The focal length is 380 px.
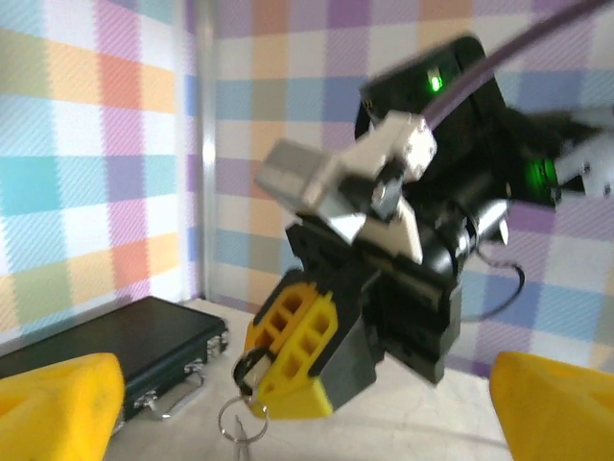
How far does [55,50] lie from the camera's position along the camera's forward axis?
23.05 inches

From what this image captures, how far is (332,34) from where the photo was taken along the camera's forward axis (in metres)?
0.731

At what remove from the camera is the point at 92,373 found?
0.270ft

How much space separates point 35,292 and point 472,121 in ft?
2.222

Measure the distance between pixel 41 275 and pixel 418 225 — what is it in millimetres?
639

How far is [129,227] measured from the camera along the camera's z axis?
0.757 meters

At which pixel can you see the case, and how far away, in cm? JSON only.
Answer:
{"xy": [106, 341], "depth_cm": 57.8}

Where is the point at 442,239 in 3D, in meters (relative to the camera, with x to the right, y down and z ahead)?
(0.078, 0.004, 0.208)

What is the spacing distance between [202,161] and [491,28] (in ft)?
2.090

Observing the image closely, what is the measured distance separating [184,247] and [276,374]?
0.788 m

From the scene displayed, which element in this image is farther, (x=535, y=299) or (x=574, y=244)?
(x=535, y=299)

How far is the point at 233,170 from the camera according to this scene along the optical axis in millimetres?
897

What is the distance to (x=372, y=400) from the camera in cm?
57.6

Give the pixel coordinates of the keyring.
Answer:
[221,419]

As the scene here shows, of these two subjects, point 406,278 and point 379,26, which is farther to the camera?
point 379,26

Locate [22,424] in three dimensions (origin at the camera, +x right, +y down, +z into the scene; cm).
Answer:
(-4.7, 3.3, 6.3)

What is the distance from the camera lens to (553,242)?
0.628 meters

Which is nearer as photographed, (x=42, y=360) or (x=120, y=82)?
(x=42, y=360)

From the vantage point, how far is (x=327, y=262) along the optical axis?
7.97 inches
